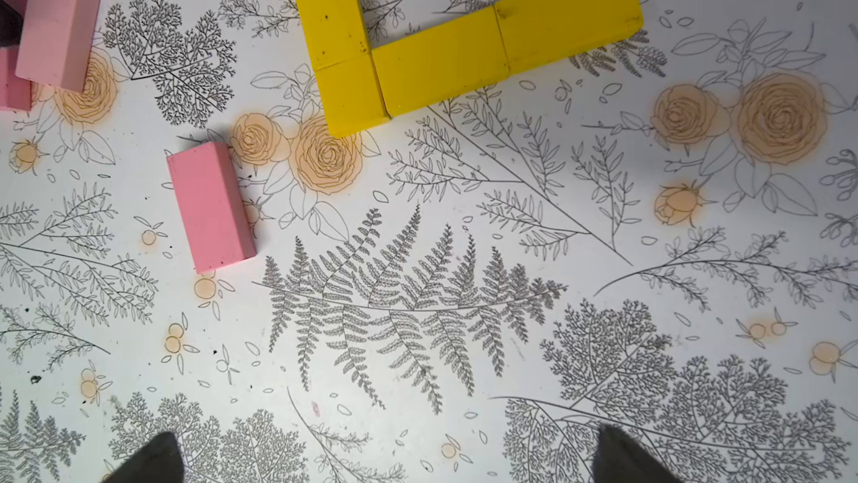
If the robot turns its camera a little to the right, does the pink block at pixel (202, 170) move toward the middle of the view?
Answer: no
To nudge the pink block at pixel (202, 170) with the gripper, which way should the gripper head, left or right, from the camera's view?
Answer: left
